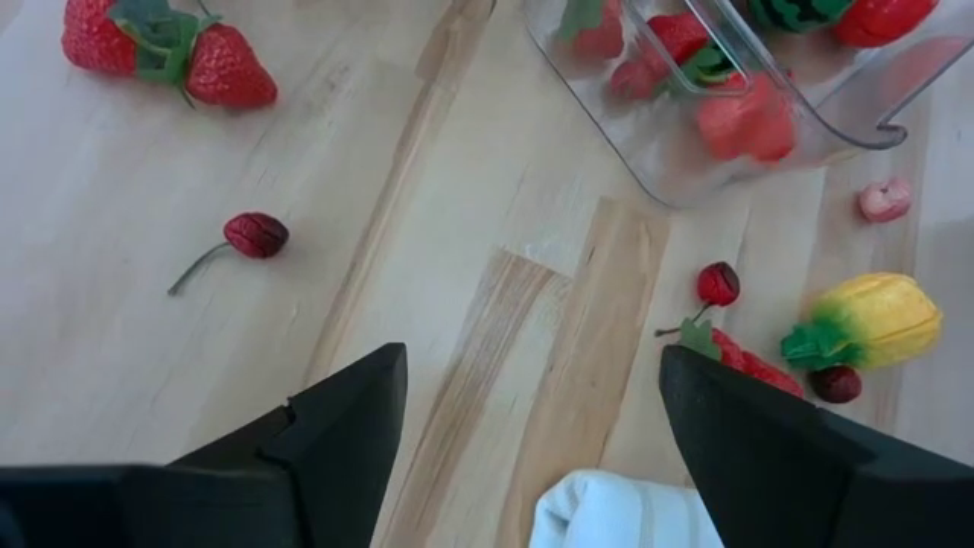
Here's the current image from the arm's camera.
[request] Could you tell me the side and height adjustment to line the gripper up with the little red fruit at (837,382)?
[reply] right by 17.2cm and down by 8.3cm
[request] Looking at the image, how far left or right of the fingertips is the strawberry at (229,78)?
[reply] left by 11.6cm
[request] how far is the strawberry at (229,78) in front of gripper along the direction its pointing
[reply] 11.5cm
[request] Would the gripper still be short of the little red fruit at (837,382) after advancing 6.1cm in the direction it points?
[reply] yes
